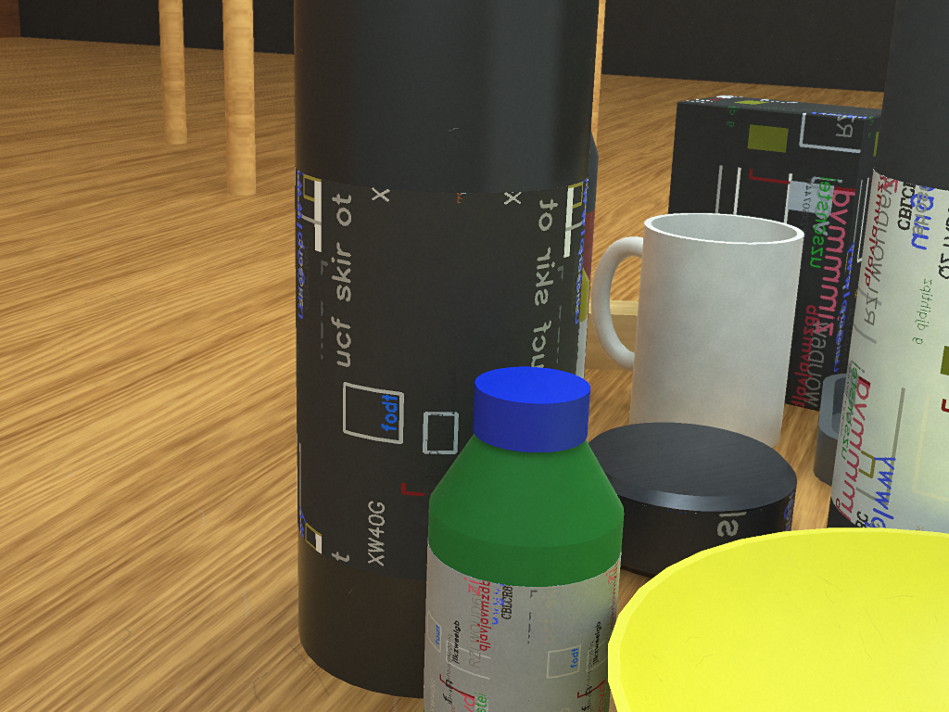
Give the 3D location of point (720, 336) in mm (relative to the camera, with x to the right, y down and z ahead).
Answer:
(112, -9, 555)

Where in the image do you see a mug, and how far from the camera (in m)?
[707,320], 0.554 m

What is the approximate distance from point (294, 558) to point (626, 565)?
0.407ft

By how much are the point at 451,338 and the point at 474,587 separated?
7.0 centimetres

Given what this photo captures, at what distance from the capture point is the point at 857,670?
36.2 cm

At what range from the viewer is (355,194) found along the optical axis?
13.05 inches

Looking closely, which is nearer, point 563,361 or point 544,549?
point 544,549

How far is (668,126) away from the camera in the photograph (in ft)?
6.318

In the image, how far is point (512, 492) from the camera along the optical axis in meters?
0.304

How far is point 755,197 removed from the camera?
0.632 metres

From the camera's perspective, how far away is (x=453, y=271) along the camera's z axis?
0.332 meters

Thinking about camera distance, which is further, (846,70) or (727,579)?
(846,70)

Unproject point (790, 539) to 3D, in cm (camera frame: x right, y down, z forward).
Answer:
(9.6, 5.5, 36.9)

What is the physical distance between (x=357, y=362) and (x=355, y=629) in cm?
8.5

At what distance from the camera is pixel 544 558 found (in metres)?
0.302

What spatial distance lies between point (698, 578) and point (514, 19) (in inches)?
6.46

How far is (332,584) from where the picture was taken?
0.372 meters

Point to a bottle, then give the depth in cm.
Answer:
[523, 555], 30.2 cm
